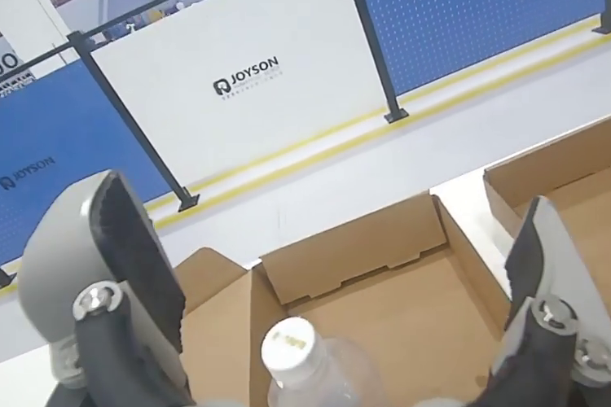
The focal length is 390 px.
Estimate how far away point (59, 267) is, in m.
0.091
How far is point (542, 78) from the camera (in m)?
2.231
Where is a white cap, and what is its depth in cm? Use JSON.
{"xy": [291, 348], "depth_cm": 19.2}
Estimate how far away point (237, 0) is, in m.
2.102
